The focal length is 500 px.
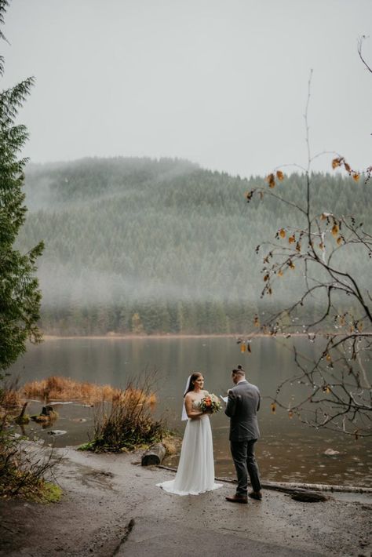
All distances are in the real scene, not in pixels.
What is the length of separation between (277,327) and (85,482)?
7.12 m

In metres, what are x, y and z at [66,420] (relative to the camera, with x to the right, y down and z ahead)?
(-5.12, 6.09, 21.30)

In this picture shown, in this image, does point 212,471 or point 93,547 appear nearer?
point 93,547

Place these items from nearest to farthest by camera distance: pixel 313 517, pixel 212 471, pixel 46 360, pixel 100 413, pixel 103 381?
pixel 313 517 → pixel 212 471 → pixel 100 413 → pixel 103 381 → pixel 46 360

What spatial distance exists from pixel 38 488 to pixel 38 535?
63.1 inches

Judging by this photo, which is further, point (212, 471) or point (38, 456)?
point (38, 456)

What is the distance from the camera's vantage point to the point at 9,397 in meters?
24.2

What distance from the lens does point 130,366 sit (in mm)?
50219

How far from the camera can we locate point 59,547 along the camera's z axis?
6266mm

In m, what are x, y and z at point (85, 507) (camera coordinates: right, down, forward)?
(-1.63, 3.73, 8.12)

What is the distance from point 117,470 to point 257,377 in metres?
29.9

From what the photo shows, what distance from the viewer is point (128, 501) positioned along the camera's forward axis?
873 centimetres

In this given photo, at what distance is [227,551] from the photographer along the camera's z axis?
6.20 metres

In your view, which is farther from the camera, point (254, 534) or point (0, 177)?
point (0, 177)

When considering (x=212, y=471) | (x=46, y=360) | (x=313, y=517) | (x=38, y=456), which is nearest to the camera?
(x=313, y=517)

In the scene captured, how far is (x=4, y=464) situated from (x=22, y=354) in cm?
392

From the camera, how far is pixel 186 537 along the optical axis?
21.9 ft

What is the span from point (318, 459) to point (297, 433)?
4521 mm

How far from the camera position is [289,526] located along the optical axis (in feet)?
23.7

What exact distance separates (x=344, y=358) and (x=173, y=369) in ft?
147

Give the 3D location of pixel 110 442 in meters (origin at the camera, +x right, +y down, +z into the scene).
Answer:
(-2.14, 4.65, 14.09)

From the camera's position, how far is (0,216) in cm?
949

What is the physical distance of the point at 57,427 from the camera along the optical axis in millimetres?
19422
